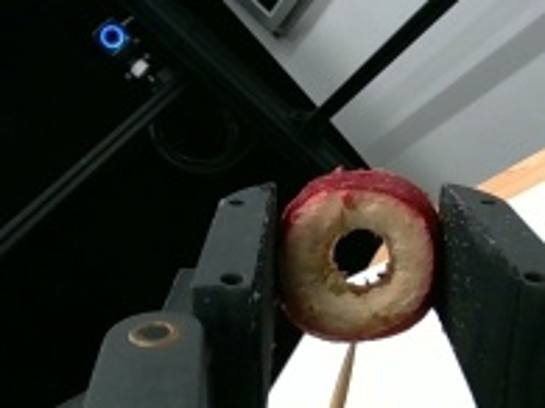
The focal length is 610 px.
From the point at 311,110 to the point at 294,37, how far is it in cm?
23.8

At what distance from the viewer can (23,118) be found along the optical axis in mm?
1355

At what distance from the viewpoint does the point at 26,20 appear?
142.9 cm

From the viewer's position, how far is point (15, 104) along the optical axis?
1.355 m

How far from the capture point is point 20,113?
4.441 feet

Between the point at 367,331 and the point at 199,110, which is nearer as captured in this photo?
the point at 367,331

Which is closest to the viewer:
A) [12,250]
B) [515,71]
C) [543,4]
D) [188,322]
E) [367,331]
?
[188,322]

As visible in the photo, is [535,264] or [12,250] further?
[12,250]

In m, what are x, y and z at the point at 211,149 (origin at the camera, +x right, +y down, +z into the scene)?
(-0.154, -0.140, 1.571)

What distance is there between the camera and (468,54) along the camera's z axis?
153.5 cm

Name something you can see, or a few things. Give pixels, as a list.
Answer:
- cored hawthorn [361,255]

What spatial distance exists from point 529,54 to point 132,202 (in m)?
1.022

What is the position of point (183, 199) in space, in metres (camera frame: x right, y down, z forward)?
(-0.214, -0.010, 1.488)

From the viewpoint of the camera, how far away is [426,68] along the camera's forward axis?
1.617m

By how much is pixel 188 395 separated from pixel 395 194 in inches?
2.08

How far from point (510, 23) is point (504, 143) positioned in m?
0.335

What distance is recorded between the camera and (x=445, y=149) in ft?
5.668

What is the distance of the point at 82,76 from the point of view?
146.0 centimetres
